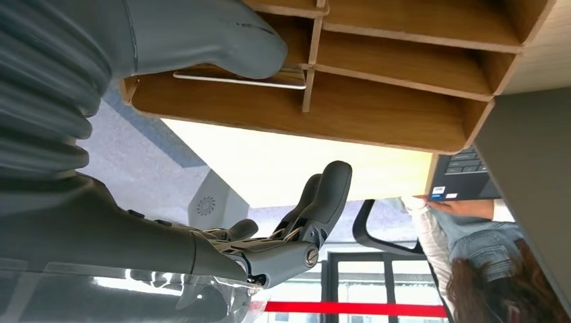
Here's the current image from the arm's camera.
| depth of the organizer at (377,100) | 0.18 meters |
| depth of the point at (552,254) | 0.16 meters |
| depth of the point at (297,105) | 0.17 meters |
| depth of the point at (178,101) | 0.16 meters |
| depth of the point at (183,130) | 0.41 meters |
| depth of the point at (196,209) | 1.32 meters |
